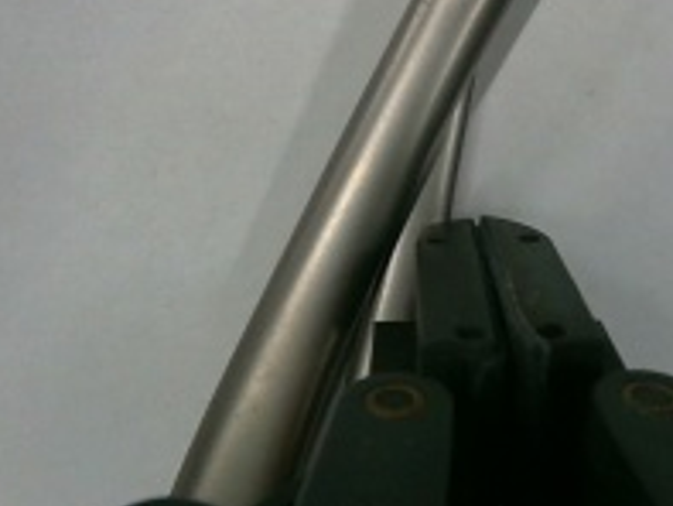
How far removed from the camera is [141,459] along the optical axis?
0.116 metres

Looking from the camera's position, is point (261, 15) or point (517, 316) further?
point (261, 15)

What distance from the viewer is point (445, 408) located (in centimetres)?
6.7

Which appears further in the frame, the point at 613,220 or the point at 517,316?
the point at 613,220

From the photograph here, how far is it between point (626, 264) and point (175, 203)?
6.7cm

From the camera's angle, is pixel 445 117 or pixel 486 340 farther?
pixel 445 117

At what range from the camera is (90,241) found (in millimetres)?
111

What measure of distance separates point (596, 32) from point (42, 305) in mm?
90

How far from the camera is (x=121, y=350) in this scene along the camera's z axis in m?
0.114

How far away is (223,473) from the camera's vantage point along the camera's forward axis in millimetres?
95

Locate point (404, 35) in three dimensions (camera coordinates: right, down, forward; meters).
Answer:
(0.010, -0.031, 0.104)

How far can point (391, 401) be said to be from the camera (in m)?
0.069

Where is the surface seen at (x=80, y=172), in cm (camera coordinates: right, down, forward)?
(-3.6, -1.2, 11.0)

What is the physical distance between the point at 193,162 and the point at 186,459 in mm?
43

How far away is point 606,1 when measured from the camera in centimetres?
10.2

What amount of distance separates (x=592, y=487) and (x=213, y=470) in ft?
0.158

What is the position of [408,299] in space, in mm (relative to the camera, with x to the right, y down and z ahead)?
(9, 6, 94)

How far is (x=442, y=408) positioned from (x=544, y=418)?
0.041 feet

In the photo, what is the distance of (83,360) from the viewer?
114mm

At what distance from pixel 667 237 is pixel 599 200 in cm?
1.2

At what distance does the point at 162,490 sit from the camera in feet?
0.378
